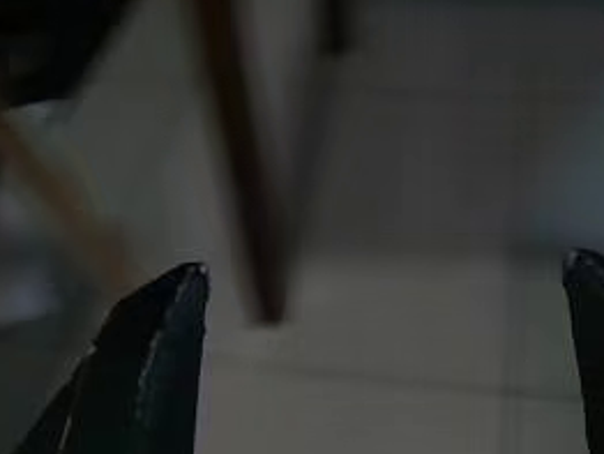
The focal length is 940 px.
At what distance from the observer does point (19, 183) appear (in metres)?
0.84

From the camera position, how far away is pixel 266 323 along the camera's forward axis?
102.3 cm

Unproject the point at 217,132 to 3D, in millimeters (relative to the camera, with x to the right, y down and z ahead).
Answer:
(-77, -87, 859)

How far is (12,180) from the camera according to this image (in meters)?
0.83

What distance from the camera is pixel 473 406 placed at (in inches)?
36.66

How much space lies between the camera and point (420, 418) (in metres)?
0.93

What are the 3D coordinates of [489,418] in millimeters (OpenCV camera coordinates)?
(182, 184, 921)

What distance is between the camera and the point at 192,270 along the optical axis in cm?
10.7

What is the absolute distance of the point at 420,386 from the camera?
0.95 meters

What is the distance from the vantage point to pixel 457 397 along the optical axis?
0.94 meters

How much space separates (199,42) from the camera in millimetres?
809
